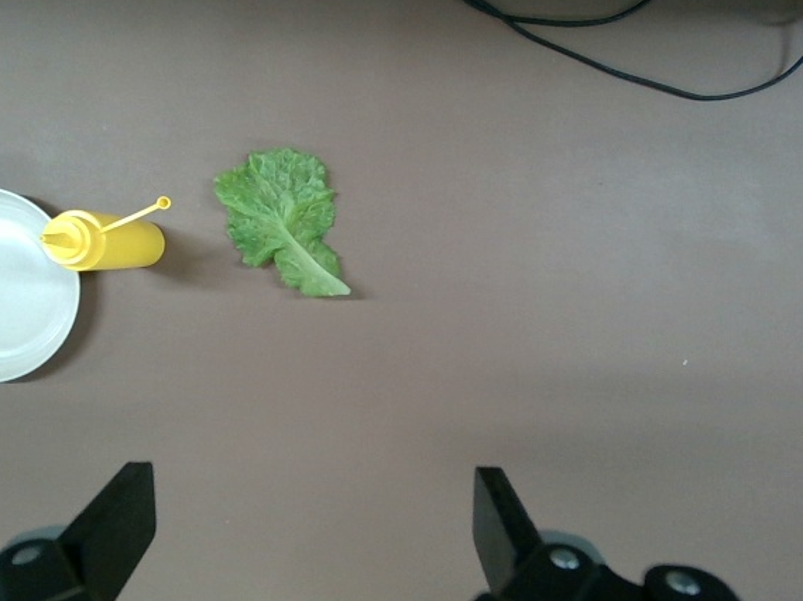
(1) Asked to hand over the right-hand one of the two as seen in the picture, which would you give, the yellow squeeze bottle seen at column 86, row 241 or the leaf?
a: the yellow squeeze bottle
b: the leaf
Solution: b
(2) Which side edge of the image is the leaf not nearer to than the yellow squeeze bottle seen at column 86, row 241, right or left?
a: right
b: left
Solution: b
